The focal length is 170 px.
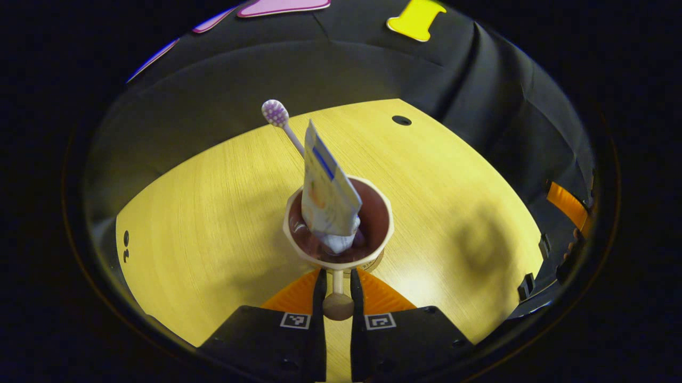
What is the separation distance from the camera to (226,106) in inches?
8.59

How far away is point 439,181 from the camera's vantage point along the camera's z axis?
0.945 feet

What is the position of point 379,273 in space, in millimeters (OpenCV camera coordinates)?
(51, 114, 201)

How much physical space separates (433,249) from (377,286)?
15.5 centimetres

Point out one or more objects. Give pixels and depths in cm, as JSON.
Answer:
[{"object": "cup", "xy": [376, 221], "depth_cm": 13.0}]

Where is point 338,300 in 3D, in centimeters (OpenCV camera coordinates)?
(-0.1, 7.8, 9.4)

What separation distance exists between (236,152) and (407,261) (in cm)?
39.1

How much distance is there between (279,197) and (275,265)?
0.385 feet

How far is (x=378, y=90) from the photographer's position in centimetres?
38.1

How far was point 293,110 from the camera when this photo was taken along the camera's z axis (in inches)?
13.04

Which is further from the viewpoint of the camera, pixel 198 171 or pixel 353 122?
pixel 353 122

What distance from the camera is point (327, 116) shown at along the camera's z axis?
37.9 centimetres

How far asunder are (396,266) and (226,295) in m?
0.246

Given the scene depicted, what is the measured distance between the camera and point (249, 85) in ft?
0.680

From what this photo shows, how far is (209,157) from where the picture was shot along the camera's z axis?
0.295 meters

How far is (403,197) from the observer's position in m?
0.265

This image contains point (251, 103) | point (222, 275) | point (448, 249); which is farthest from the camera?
point (251, 103)

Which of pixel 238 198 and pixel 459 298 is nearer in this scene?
pixel 459 298
